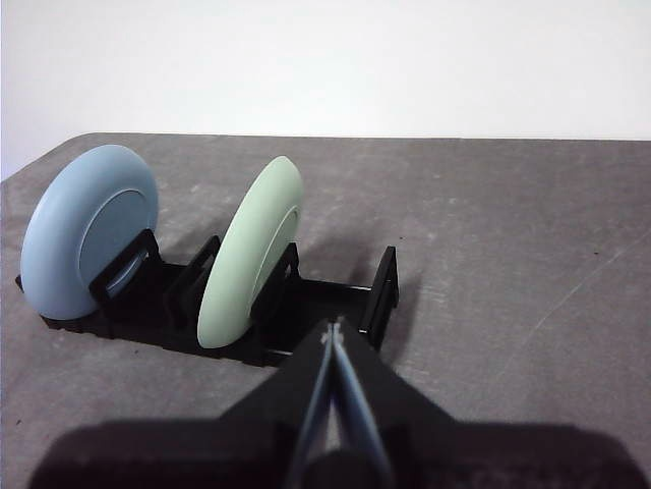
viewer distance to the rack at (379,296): 0.419m
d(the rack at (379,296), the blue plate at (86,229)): 0.288m
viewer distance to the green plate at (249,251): 0.360m
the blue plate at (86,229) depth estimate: 0.445m
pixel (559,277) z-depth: 0.504m
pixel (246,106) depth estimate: 0.879m
